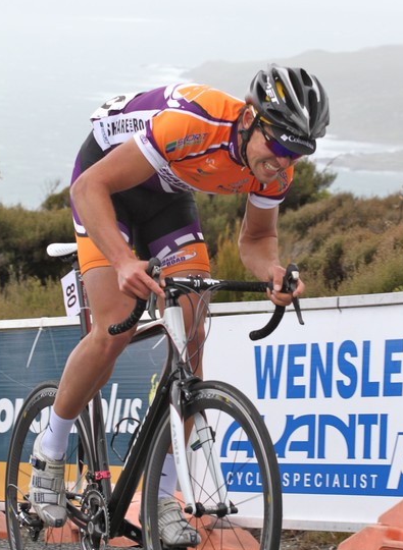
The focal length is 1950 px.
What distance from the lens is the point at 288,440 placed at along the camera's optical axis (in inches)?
395

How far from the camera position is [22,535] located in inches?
318

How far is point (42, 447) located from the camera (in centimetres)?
767

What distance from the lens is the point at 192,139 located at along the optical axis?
6.65 m

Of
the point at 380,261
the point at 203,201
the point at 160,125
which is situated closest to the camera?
the point at 160,125

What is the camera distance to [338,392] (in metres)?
9.68

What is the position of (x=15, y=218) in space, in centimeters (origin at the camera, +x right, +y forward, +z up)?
(-292, 3069, 89)

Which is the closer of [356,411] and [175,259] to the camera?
[175,259]

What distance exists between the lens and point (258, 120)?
6456 mm

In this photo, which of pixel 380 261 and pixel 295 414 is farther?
pixel 380 261

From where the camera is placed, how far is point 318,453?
9783 mm

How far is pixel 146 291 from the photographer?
6.24 meters

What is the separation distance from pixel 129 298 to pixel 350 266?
13.2 metres

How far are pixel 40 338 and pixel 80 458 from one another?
14.5 feet

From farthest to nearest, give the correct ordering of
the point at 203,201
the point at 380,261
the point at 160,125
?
the point at 203,201, the point at 380,261, the point at 160,125

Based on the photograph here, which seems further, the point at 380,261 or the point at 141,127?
the point at 380,261

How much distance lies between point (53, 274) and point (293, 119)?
21.4 metres

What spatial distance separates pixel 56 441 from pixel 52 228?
73.1 ft

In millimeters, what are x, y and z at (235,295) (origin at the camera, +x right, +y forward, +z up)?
(295, 17051, -183)

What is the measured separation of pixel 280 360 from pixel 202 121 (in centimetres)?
367

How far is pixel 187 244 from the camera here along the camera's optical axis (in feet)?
24.8

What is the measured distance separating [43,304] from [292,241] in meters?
4.77

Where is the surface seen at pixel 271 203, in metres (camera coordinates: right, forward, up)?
(0.27, 7.38, 0.27)
